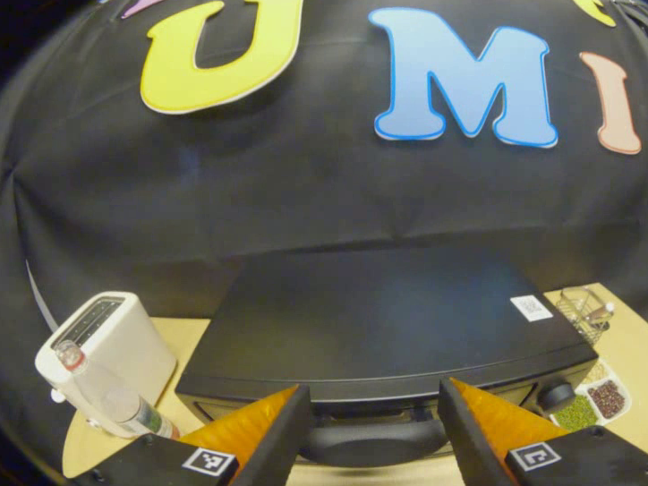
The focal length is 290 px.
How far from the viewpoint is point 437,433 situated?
12.2 cm

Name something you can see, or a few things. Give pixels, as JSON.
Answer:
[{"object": "clear plastic bottle", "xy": [107, 391]}, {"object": "white toaster", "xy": [103, 345]}, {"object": "small clear glass container", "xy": [582, 309]}]

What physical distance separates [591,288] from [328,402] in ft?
2.368

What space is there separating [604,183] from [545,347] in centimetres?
55.4

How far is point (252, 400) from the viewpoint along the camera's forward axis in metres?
0.156

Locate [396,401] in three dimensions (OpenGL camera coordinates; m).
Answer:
(0.041, -0.110, -0.146)

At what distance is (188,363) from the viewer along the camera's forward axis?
0.194 metres

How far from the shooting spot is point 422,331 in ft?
0.659

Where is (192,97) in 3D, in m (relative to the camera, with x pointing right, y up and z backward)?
(-0.225, 0.273, -0.380)

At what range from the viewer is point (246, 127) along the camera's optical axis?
0.405m

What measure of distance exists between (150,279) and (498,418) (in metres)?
0.627

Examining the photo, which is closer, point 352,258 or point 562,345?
point 562,345

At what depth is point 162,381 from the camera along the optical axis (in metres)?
0.360

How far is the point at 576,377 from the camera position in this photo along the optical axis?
0.138 meters

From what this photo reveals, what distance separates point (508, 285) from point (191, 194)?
0.484 metres

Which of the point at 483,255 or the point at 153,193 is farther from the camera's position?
the point at 153,193

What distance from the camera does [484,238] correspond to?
1.537 feet

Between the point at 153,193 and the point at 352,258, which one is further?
the point at 153,193
